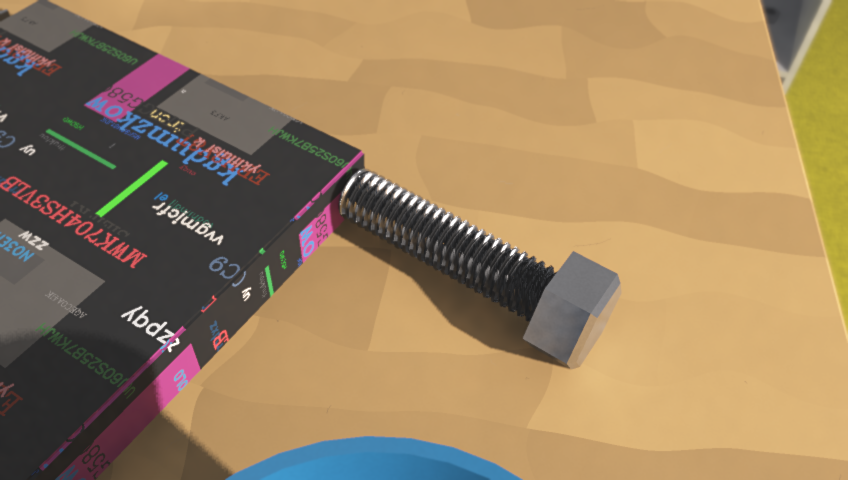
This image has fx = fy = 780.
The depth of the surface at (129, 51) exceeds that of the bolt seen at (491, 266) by 2.4 inches.
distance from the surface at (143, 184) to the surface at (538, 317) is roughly 5.4 inches
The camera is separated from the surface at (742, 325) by 10.3 inches.
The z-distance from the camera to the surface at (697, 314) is 10.4 inches.
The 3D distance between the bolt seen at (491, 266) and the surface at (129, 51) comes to 6.8 inches.
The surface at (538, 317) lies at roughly 9.2 inches from the camera.
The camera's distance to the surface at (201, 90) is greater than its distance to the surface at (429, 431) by 2.4 inches.
